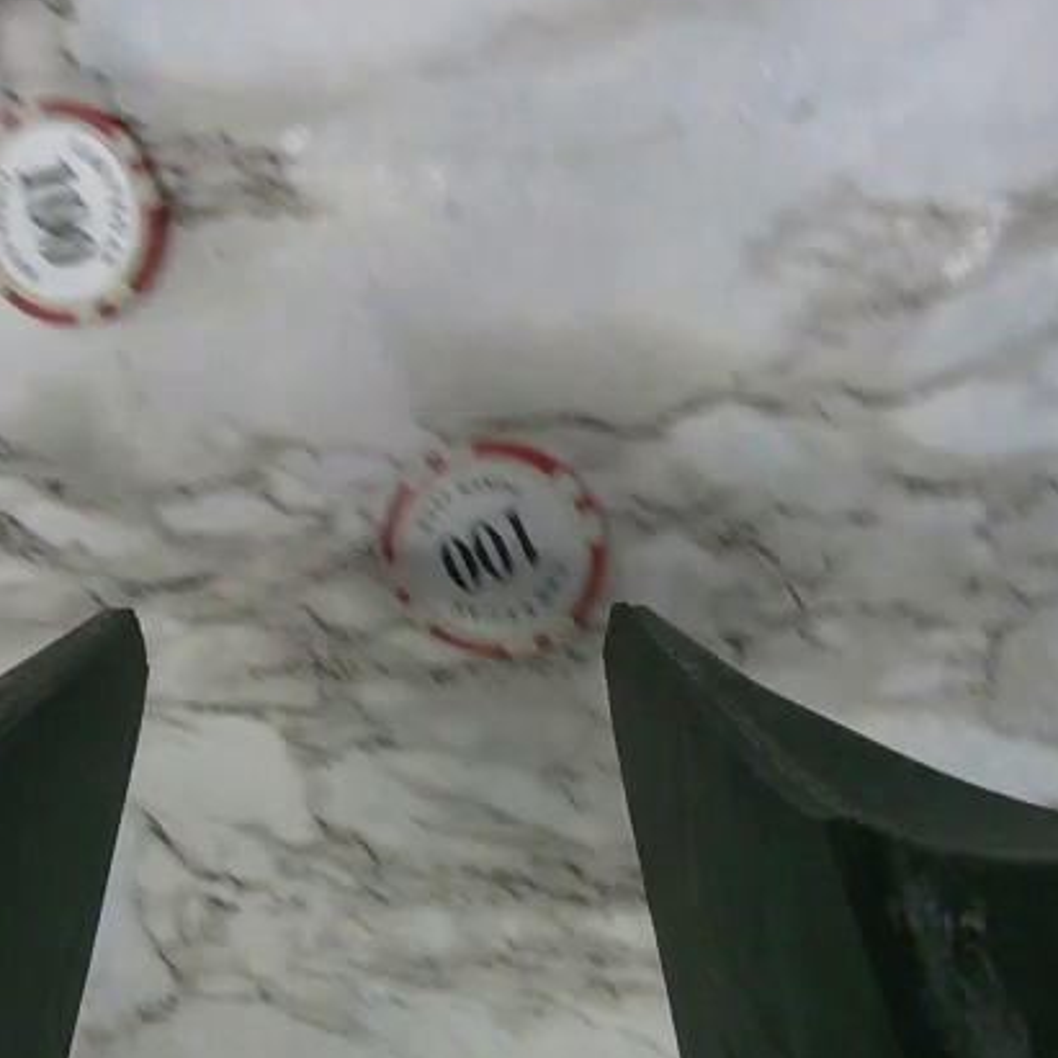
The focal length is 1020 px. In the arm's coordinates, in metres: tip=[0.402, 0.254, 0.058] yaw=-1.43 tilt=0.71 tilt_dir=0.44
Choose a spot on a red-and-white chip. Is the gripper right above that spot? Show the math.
Red-and-white chip: at (63, 199)
Where the gripper would land: (437, 562)
Error right in the picture ≈ -0.069 m
Error up in the picture ≈ 0.067 m
Picture right, in the arm's axes = (cos(yaw), sin(yaw)) = (cos(-1.43), sin(-1.43)) = (0.140, -0.990)
Picture up, in the arm's axes = (-sin(yaw), cos(yaw)) = (0.990, 0.140)
Move = error right × picture right + error up × picture up = -0.069 × (0.140, -0.990) + 0.067 × (0.990, 0.140) = (0.057, 0.078) m
New position = tip + move = (0.402, 0.254) + (0.057, 0.078) = (0.459, 0.332) m
Length of the move = √(0.057² + 0.078²) = 0.097 m
Lined up (within 0.02 m)? 0.097 ≥ 0.02, so no
